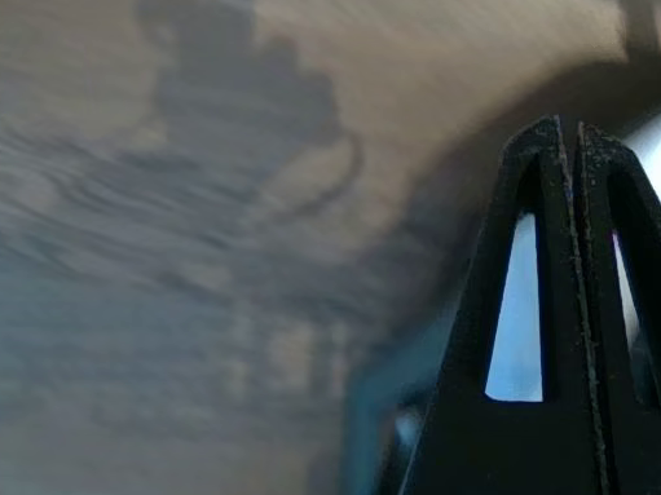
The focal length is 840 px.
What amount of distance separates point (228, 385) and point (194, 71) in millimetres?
286

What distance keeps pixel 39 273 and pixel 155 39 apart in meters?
0.235

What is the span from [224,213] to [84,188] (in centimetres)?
11.7

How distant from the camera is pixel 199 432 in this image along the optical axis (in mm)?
829

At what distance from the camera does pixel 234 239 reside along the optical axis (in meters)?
0.751

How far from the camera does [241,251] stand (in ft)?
2.474

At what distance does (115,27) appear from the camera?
0.701m

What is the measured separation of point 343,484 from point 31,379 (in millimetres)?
385

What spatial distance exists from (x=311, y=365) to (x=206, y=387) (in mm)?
98

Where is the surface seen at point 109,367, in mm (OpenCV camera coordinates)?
(-191, 105, 817)

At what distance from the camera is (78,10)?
70.2cm

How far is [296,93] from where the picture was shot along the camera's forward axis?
27.43 inches

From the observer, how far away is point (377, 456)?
52.9 centimetres

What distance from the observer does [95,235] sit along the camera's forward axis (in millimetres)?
771

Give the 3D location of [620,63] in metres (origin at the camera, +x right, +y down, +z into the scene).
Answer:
(0.241, -0.153, 0.665)

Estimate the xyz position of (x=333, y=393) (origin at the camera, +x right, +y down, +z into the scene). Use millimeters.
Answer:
(7, 132, 796)

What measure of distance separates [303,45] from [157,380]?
1.101 feet

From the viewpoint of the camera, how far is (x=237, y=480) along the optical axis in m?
0.844
